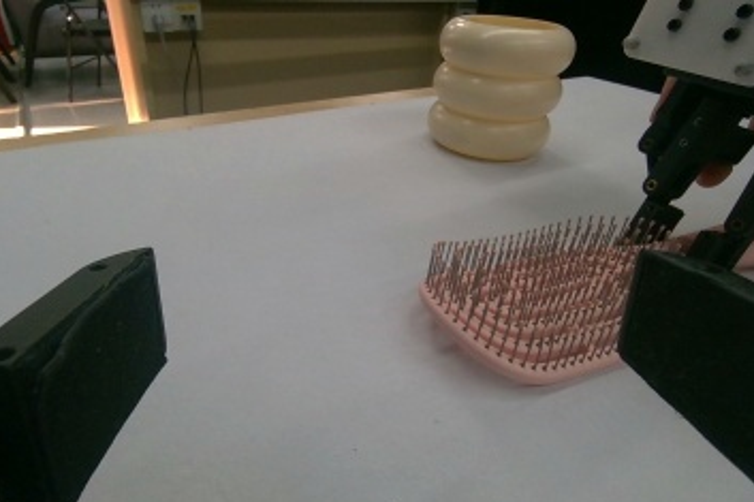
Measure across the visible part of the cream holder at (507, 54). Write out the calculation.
Actual span ≈ 9.8 cm
Opposite edges: (434, 77), (559, 97)
Span in the image = √((559 − 434)² + (97 − 77)²) = 127 px
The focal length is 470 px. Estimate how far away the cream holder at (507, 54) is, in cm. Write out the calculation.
Distance from the camera = focal length × actual span / span in the image = 470 × 9.8 / 127 = 36.3 cm
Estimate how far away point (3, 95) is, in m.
2.898
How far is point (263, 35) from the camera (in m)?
1.534
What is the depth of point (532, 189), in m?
0.348
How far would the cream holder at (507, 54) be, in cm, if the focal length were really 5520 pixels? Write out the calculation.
Distance from the camera = focal length × actual span / span in the image = 5520 × 9.8 / 127 = 426.0 cm
